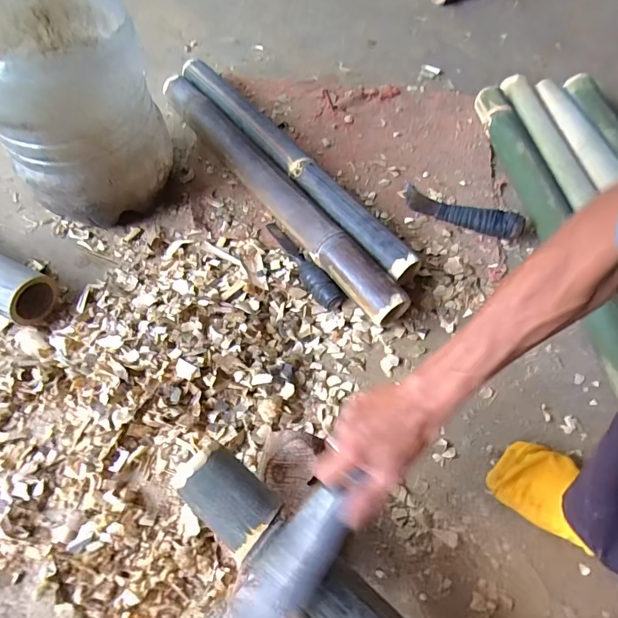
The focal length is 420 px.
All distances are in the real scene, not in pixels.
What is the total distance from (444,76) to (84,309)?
2.770 feet

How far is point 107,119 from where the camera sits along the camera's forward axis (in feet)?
1.838

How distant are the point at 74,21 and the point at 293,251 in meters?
0.478

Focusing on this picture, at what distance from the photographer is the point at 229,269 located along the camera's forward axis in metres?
0.658

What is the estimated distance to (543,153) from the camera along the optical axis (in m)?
0.696

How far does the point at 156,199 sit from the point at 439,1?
0.913m

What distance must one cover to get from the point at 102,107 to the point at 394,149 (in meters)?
0.497

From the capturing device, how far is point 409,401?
1.245ft

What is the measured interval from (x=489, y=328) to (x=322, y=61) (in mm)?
824

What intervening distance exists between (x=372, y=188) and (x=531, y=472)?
497 mm

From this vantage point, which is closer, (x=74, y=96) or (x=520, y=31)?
(x=74, y=96)

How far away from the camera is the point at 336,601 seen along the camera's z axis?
0.363 m

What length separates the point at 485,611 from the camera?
45.1cm

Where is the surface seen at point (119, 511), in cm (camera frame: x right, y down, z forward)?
(-21.4, 22.9, 47.7)

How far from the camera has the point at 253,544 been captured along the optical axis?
0.375 m

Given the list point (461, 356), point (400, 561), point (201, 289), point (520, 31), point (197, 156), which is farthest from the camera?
point (520, 31)

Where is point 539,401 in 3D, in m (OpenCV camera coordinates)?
(0.307, 0.123, 0.566)

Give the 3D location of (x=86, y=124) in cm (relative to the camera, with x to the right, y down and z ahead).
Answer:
(-28.6, -23.7, 54.1)

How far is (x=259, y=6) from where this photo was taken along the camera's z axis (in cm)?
116.3

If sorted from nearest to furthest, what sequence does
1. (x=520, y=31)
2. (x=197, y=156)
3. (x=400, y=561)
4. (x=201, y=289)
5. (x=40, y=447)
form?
(x=400, y=561)
(x=40, y=447)
(x=201, y=289)
(x=197, y=156)
(x=520, y=31)

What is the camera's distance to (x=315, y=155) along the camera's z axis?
801mm

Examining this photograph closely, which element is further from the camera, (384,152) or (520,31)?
(520,31)

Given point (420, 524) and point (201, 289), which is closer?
point (420, 524)
